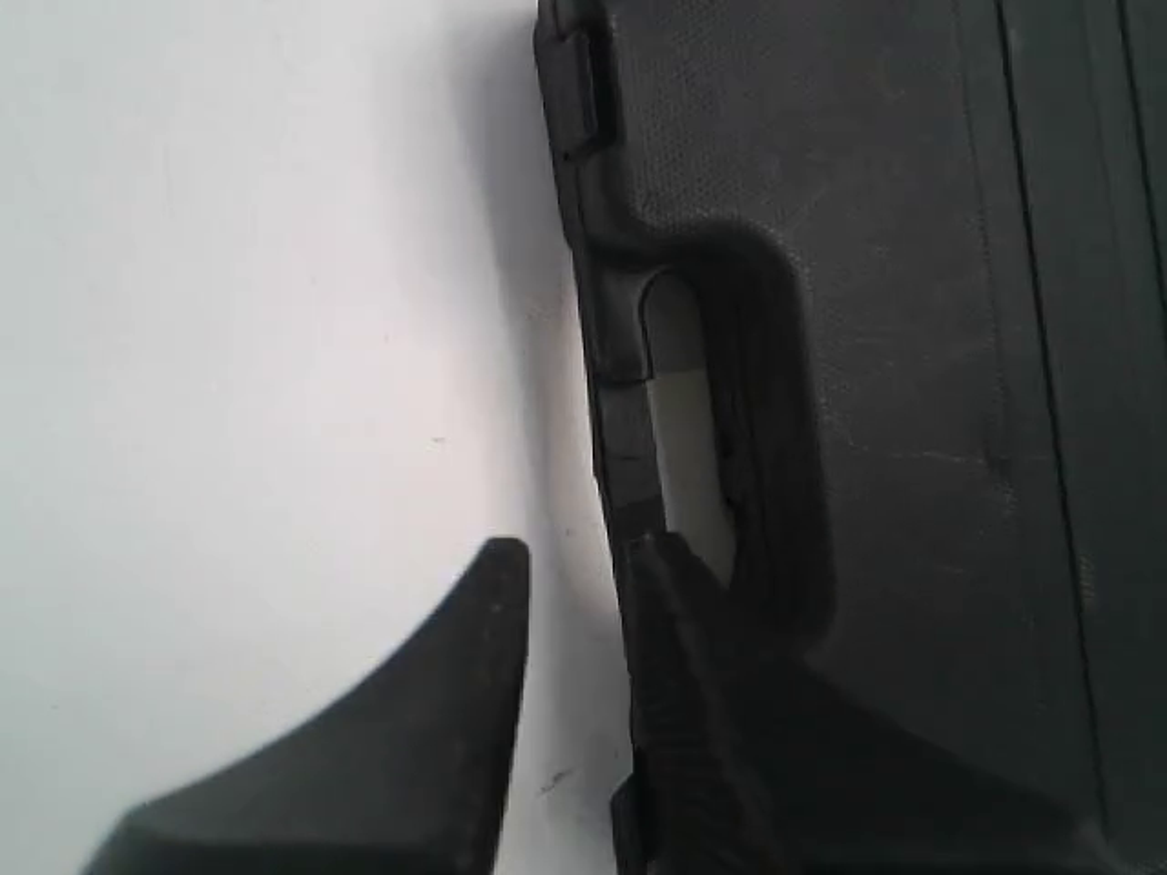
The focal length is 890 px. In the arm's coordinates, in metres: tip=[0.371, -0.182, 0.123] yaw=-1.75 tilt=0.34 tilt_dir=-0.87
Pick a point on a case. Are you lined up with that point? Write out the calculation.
Case: at (912, 365)
Going straight down, the gripper lands at: (476, 456)
Offset right in the picture ≈ 0.104 m
Offset up in the picture ≈ 0.030 m
Picture right, in the arm's axes = (cos(yaw), sin(yaw)) = (cos(-1.75), sin(-1.75)) = (-0.178, -0.984)
Picture up, in the arm's axes = (-sin(yaw), cos(yaw)) = (0.984, -0.178)
Move = offset right × picture right + offset up × picture up = 0.104 × (-0.178, -0.984) + 0.030 × (0.984, -0.178) = (0.011, -0.108) m
Target = tip + move = (0.371, -0.182) + (0.011, -0.108) = (0.382, -0.290) m
Distance to move = √(0.011² + (-0.108)²) = 0.109 m
Lined up (within 0.02 m)? 0.109 ≥ 0.02, so no
